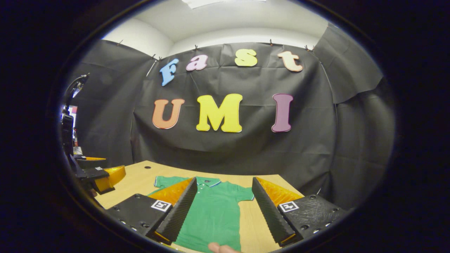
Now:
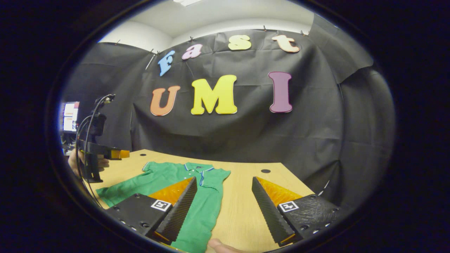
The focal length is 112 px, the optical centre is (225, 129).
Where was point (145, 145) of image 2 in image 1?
[146, 156]
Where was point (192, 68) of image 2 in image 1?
[197, 81]
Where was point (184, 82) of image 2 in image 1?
[189, 95]
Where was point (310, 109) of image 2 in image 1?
[307, 128]
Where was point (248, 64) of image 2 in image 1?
[253, 83]
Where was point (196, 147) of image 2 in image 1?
[200, 161]
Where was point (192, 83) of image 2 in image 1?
[198, 99]
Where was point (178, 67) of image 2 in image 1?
[182, 78]
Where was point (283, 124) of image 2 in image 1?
[282, 141]
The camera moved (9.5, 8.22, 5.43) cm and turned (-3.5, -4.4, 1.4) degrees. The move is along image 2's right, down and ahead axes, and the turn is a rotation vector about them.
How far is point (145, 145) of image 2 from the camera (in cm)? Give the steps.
Same point in image 1: (146, 156)
Lens distortion: too large to triangulate
Depth by eye ≈ 91.4 cm
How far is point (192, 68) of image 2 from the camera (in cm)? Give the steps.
Same point in image 1: (197, 81)
Lens distortion: too large to triangulate
Depth by eye ≈ 79.4 cm
